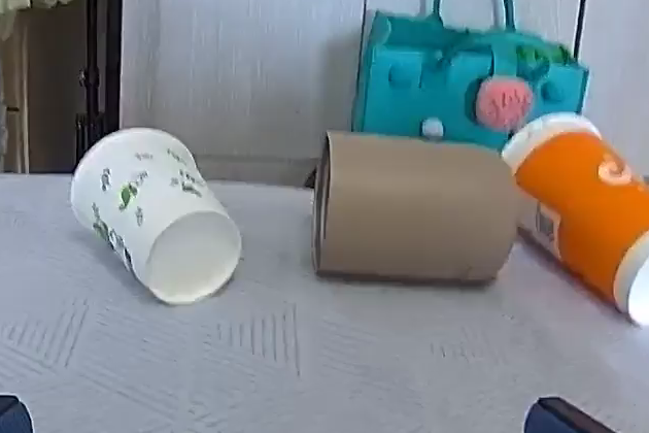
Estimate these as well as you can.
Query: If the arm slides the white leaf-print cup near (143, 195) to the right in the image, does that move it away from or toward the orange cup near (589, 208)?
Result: Toward
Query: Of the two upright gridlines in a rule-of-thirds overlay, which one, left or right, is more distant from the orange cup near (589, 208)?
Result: Left
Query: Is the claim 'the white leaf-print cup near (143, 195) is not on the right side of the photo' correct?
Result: Yes
